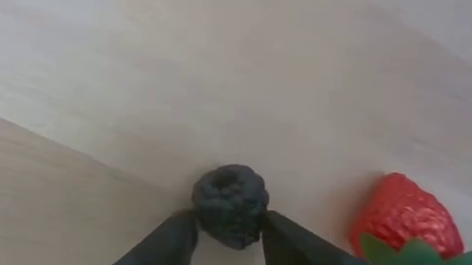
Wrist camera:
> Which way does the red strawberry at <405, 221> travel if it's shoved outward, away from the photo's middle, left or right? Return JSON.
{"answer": "right"}
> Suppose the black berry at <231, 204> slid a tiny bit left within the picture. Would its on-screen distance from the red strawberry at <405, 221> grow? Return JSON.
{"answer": "yes"}
